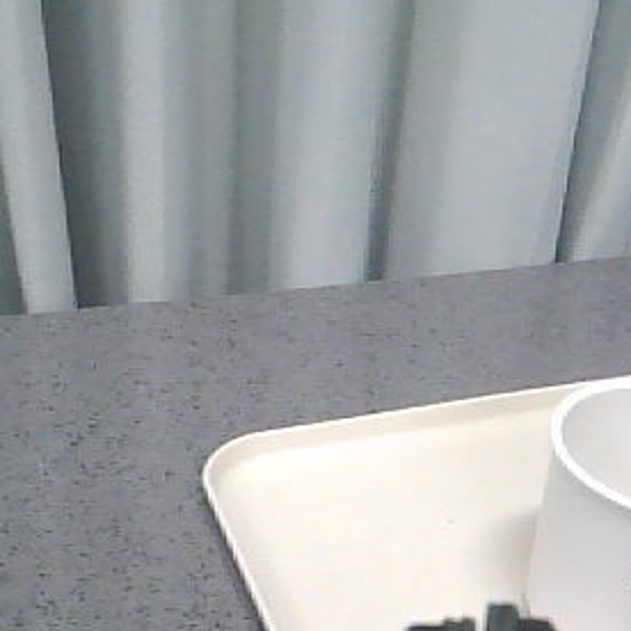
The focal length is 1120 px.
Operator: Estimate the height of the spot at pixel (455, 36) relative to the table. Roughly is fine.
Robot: 14 centimeters
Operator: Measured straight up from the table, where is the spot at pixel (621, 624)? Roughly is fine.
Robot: 3 centimeters
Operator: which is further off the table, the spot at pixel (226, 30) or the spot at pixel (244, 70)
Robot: The spot at pixel (226, 30)
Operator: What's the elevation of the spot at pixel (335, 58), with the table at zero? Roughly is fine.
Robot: 13 centimeters
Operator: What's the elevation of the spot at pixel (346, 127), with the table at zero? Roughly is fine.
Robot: 9 centimeters
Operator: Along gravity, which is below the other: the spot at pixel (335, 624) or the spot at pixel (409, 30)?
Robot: The spot at pixel (335, 624)
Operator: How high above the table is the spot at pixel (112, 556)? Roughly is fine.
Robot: 0 centimeters
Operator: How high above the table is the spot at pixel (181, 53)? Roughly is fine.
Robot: 13 centimeters
